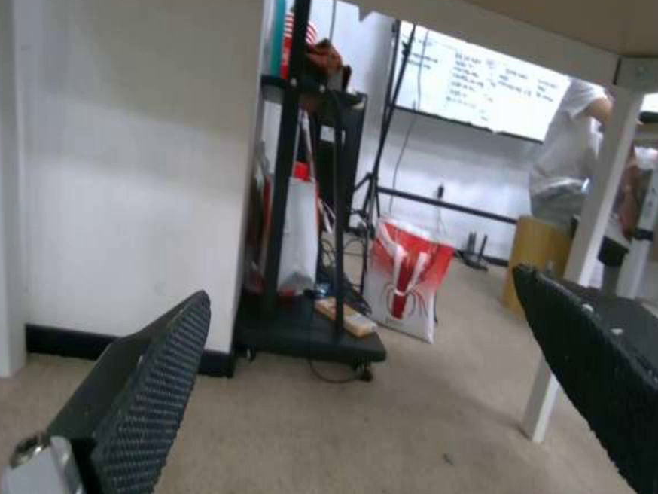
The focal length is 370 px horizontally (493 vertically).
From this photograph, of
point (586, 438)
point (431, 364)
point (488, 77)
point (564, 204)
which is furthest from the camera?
point (488, 77)

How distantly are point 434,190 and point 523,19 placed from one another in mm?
2359

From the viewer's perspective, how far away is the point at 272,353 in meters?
1.012

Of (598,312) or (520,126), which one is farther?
(520,126)

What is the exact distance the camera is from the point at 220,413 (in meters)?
0.761

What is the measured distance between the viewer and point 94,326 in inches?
31.90

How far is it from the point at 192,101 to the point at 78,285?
391mm

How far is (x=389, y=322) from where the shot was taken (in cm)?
138.9

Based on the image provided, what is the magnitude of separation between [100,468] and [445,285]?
2311 millimetres

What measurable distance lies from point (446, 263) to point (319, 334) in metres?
0.569

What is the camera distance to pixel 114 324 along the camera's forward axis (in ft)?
2.678

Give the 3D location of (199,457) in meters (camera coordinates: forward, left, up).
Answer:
(0.649, 0.232, -0.285)

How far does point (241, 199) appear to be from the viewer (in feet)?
2.675

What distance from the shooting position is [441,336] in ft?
4.767

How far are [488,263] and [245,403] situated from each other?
2.864 metres

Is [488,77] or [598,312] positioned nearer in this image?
[598,312]

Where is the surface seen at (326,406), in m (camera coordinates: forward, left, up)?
(0.871, 0.007, -0.287)

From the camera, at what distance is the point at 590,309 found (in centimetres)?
8.4

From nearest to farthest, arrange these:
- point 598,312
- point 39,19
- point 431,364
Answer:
point 598,312
point 39,19
point 431,364

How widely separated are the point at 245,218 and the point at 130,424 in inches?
32.73

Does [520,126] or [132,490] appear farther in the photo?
[520,126]

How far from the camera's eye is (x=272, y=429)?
754 millimetres

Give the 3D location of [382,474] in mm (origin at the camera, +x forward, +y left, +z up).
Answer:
(713, -104, -337)
